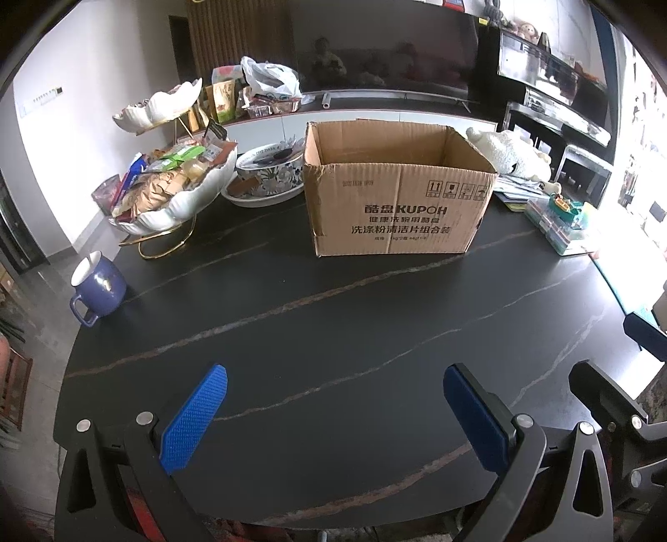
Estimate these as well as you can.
Estimate the distance from the camera to the two-tier shell-shaped snack stand. I need it in cm. Round it.
32

Now determine: point [279, 166] or point [461, 282], which is farther from the camera?
point [279, 166]

What depth does the camera see point [221, 108] at in cm? Round it.
112

